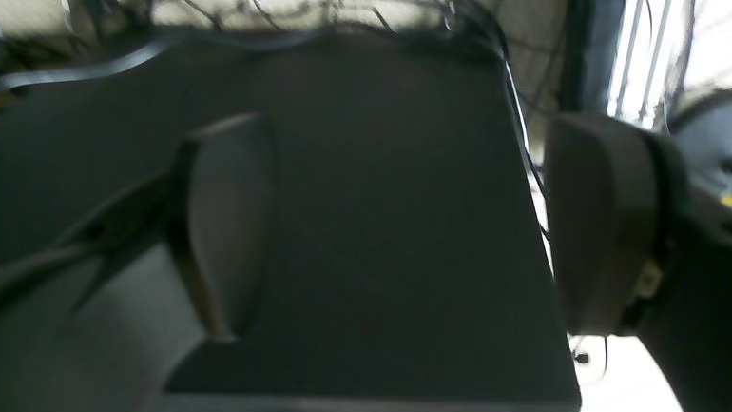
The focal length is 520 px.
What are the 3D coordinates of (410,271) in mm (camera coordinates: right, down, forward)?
(29, 41, 327)

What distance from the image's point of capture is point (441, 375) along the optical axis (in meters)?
0.281

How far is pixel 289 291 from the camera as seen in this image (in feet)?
1.037

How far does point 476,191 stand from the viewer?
373 millimetres

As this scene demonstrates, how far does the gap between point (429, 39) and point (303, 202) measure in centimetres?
27.1

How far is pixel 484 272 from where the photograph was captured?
323mm

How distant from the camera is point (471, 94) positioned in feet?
1.532

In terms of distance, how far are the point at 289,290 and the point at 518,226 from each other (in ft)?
0.512

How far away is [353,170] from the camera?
1.297 feet

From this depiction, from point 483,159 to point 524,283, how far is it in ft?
0.391

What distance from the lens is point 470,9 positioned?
52.8 cm

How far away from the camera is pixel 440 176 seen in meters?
0.387

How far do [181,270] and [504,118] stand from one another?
39.2 cm

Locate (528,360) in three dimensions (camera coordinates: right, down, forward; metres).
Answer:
(0.090, 0.085, 0.283)

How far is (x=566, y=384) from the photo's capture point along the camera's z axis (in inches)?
10.68

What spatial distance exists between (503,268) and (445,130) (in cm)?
14.9

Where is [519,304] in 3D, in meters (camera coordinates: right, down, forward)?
(0.093, 0.059, 0.305)
